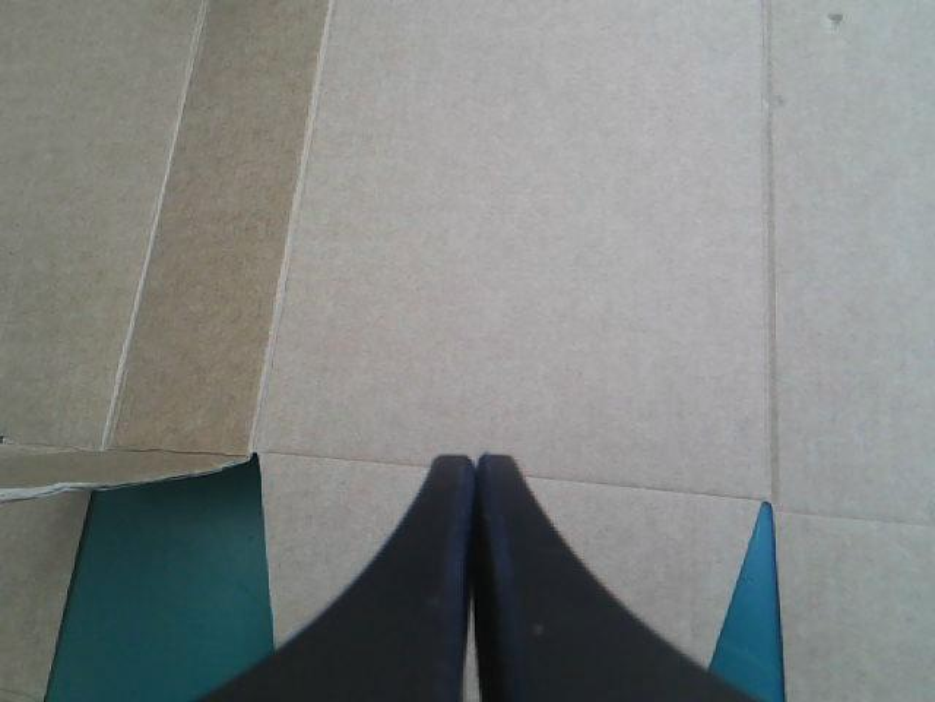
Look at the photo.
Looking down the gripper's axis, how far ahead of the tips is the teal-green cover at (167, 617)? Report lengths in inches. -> 4.9 in
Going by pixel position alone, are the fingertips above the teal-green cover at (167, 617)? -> Yes
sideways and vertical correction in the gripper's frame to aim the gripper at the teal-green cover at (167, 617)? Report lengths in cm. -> Left: 12.0 cm / down: 14.0 cm
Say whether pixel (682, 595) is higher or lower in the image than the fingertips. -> Lower
